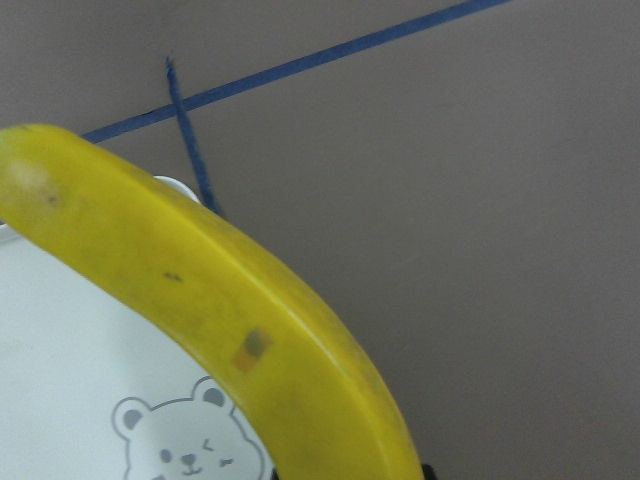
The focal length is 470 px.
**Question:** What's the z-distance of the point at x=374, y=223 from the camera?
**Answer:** 0.345 meters

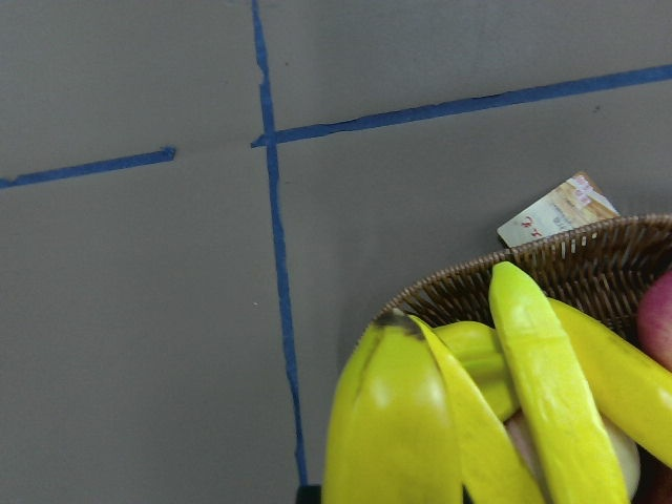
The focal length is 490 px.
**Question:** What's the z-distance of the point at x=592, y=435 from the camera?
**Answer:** 0.239 meters

